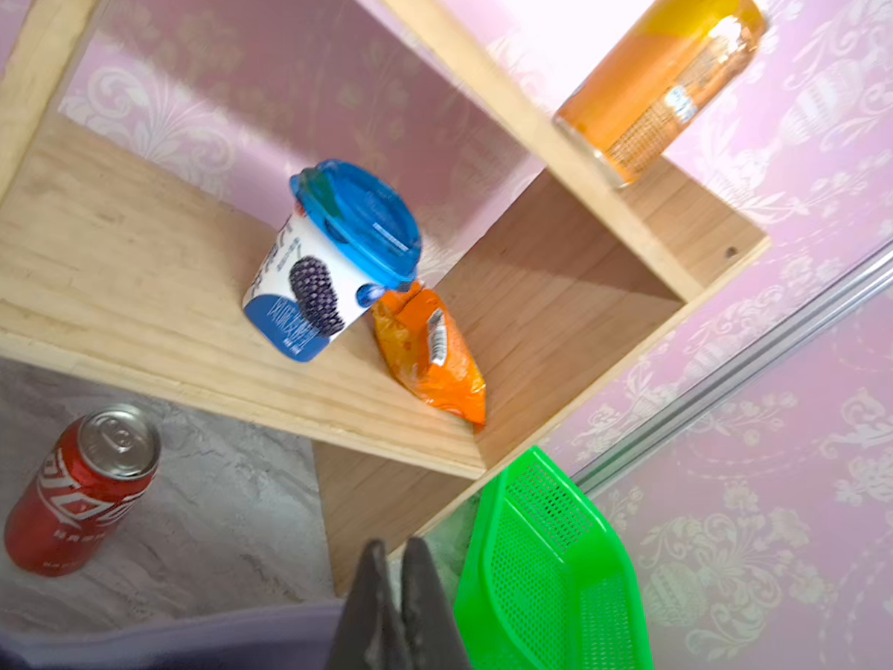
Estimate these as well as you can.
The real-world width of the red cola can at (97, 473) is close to 0.058 metres.
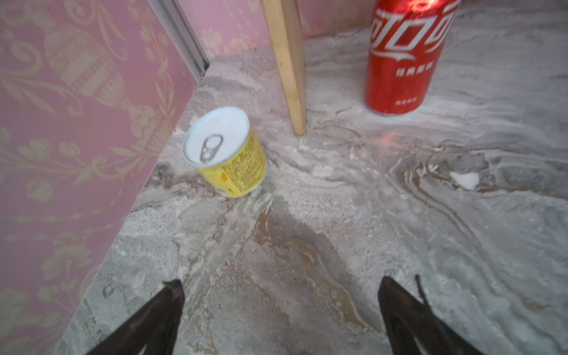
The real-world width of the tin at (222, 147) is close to 0.066 metres.
